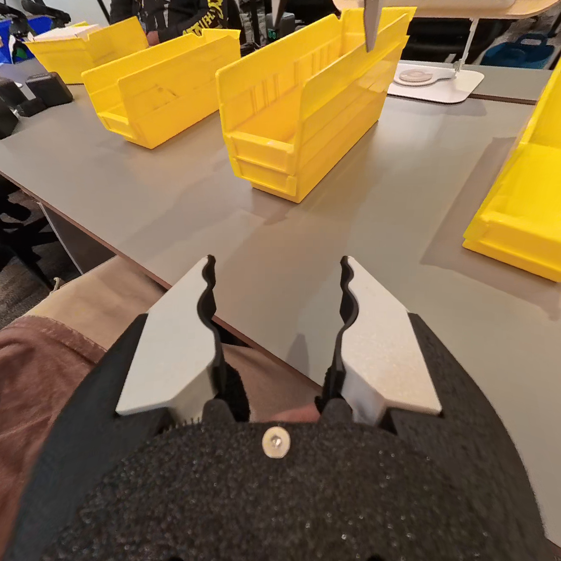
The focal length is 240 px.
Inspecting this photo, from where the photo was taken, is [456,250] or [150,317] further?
[456,250]

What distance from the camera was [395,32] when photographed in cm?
29.5

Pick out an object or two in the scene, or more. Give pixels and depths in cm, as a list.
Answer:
- grey table (188, 194): 34.0 cm

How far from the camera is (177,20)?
38.26 inches

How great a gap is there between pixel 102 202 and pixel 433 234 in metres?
0.446

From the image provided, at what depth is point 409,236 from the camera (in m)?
0.259

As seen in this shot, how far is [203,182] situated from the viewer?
0.356m

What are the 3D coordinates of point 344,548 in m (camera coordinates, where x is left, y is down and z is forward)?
(-0.010, 0.042, 0.037)

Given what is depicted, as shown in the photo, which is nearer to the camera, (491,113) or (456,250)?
(456,250)

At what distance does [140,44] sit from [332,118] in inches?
38.56

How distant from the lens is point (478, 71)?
49.0cm

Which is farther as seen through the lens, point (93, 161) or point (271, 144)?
point (93, 161)

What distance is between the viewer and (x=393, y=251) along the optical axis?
0.249m

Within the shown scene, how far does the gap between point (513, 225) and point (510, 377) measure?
0.117 meters

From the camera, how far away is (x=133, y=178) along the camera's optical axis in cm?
37.9

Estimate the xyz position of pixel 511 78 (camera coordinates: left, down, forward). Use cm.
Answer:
(-45.0, -39.3, 45.8)

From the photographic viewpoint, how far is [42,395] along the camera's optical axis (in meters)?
0.267

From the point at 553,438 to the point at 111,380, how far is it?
0.250 m
